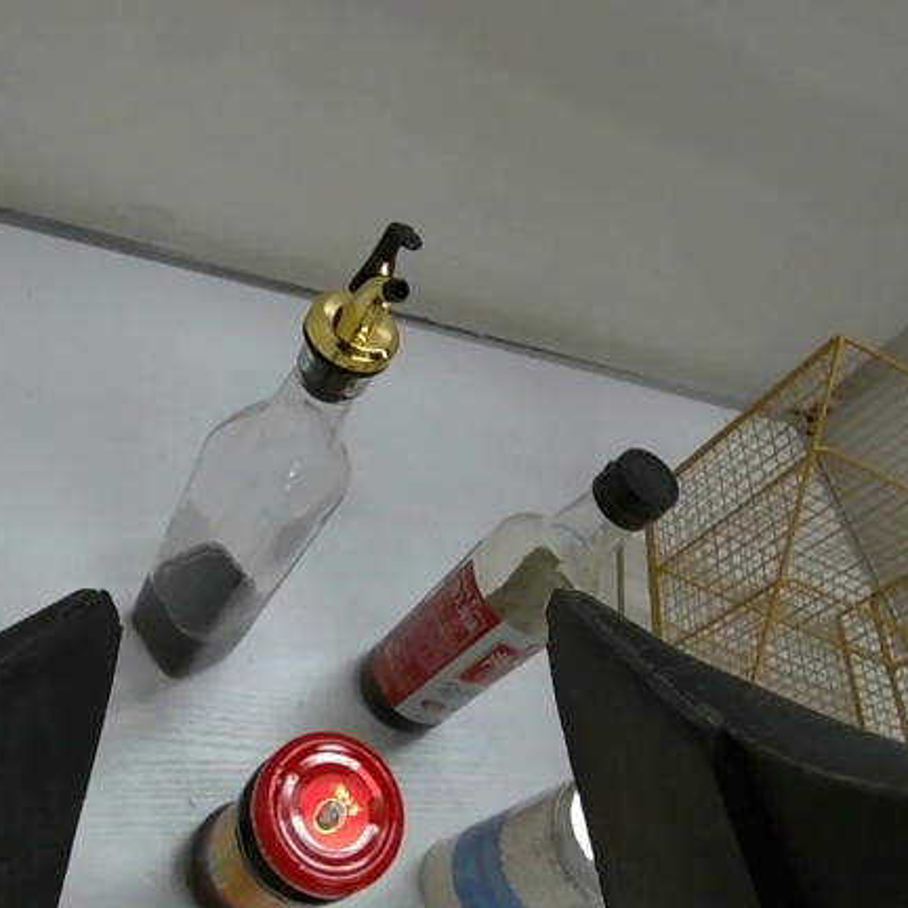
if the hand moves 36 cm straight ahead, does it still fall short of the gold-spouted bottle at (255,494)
no

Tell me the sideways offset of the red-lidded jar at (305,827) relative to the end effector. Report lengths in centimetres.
Something like 1.7 cm to the left.

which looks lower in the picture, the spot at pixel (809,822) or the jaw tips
In the picture, the spot at pixel (809,822) appears lower than the jaw tips.

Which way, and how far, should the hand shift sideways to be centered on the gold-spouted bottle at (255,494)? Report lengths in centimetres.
It's 3.9 cm to the left.

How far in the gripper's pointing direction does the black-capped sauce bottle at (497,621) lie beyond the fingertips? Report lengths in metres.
About 0.133 m.

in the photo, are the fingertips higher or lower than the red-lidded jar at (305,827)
The fingertips are higher in the photo.

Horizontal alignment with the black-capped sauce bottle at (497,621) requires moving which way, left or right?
That's right.

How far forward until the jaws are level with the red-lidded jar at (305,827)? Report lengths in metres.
0.028 m more.

